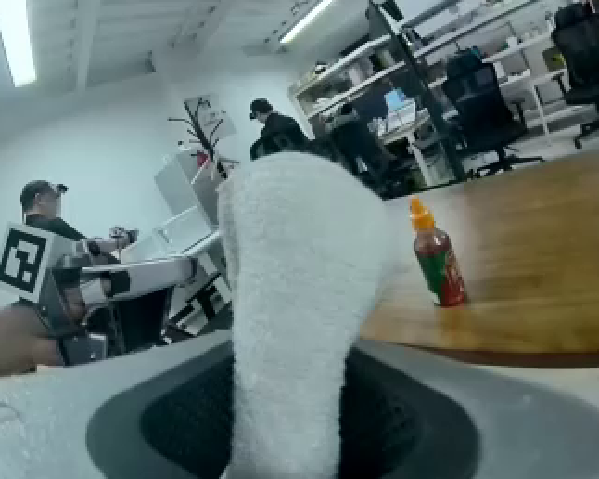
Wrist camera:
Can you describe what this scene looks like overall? This is an office or lab space seen at a tilt, with people in dark caps, black office chairs and shelving in the background. A bottle of red sauce stands on a wooden table on the right. A white, fuzzy cloth-like object fills the middle of the view, close to the camera.
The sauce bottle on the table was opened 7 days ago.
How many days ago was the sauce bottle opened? 7 days
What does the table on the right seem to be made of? Wood
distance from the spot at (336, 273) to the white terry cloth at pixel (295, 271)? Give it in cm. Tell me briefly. approx 1.2 centimeters
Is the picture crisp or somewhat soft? Somewhat soft and blurry
